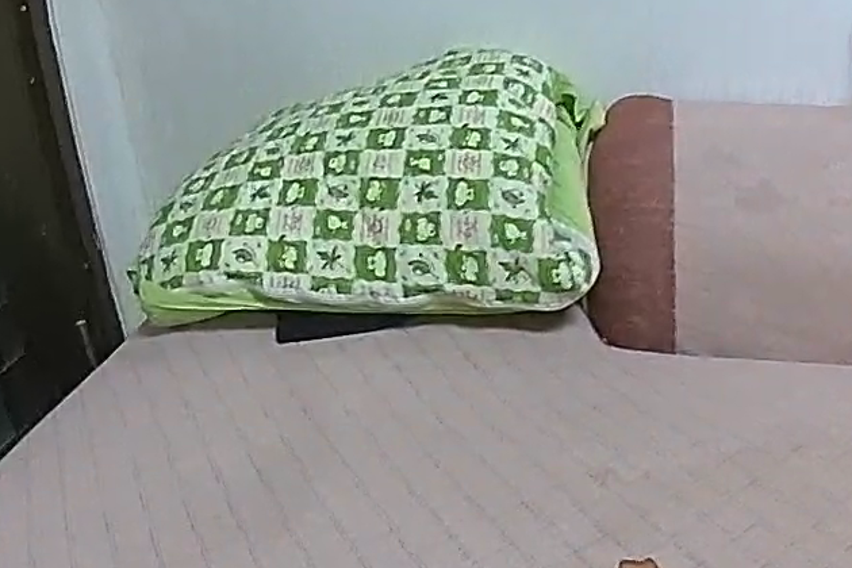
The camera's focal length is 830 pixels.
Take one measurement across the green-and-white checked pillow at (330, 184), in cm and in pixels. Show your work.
Actual size ≈ 49.3 cm
Edges: (179, 189), (585, 178)
Apparent size = √((585 − 179)² + (189 − 178)²) = 406 px
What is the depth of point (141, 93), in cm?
135.0
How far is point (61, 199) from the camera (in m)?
1.336
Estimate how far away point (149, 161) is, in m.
1.411
